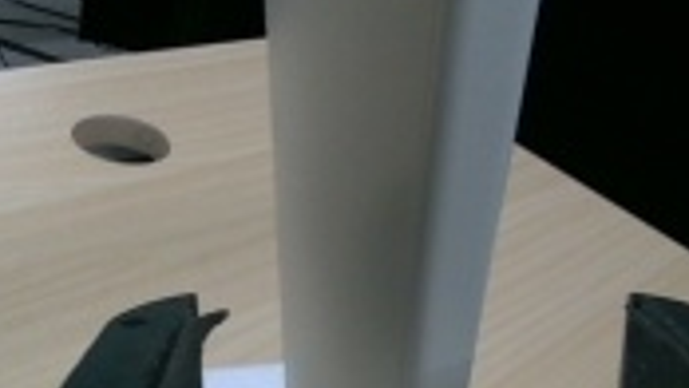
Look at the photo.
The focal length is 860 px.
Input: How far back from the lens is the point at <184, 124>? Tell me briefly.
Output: Close to 483mm.
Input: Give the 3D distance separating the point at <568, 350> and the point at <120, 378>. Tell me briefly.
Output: Approximately 344mm.
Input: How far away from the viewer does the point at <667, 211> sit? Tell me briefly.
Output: Close to 1127mm.
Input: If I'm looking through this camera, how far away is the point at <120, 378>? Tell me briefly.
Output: Looks like 79mm.
